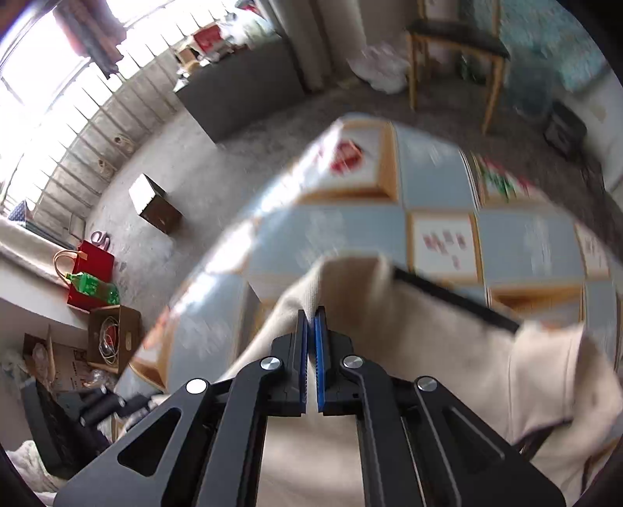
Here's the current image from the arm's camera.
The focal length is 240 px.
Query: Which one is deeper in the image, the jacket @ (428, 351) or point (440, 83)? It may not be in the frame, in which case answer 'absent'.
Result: point (440, 83)
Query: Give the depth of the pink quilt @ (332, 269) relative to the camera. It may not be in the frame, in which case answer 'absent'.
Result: absent
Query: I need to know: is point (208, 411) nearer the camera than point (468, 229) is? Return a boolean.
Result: true
